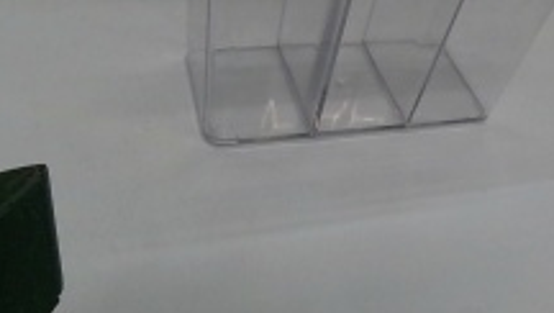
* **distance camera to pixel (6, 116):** 21.4 centimetres
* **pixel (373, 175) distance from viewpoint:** 21.7 centimetres
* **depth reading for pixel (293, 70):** 20.5 centimetres
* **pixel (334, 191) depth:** 21.0 centimetres
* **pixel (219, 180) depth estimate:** 20.6 centimetres
